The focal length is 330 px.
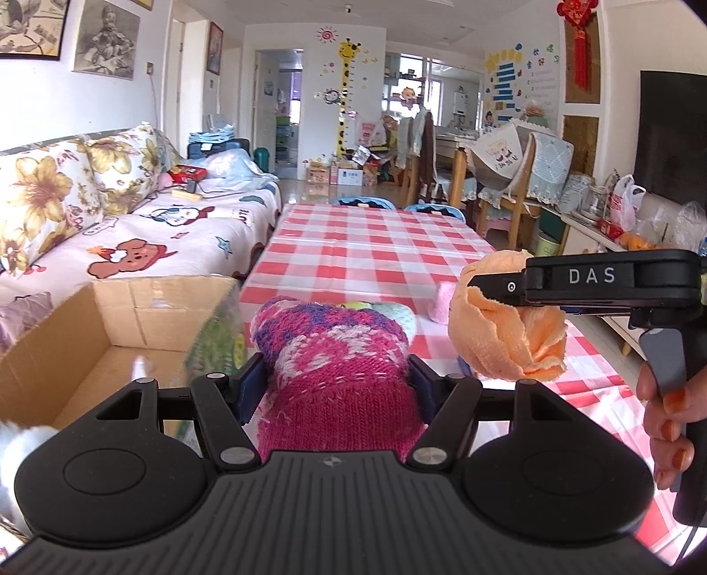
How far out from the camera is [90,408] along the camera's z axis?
27.4cm

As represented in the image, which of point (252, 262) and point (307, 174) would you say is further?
point (307, 174)

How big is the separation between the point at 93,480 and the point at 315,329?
0.102 meters

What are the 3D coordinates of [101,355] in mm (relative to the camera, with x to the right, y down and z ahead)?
(-314, 100, 348)

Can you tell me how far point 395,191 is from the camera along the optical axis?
13.491 ft

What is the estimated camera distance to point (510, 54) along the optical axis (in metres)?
2.323

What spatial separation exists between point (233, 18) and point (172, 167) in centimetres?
271.5

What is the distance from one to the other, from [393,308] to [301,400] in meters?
0.303

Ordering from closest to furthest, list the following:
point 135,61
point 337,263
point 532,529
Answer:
point 532,529
point 337,263
point 135,61

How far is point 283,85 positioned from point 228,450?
5.746 m

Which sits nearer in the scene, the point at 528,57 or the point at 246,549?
the point at 246,549

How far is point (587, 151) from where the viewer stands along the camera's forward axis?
5.236 ft

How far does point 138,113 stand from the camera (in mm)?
1605

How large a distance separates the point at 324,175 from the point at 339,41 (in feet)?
6.385

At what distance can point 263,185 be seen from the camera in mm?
1778

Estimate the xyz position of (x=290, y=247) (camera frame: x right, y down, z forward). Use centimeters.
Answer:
(-10.2, -7.3, 72.3)

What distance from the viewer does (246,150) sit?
2011 millimetres

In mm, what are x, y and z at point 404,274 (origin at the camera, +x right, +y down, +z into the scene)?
(132, -11, 634)

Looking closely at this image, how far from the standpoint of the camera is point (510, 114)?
99.92 inches

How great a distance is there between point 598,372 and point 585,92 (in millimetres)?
2193

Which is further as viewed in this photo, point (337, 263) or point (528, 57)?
point (528, 57)

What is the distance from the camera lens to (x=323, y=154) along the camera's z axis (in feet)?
14.058

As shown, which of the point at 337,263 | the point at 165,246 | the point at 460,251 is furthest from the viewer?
the point at 165,246
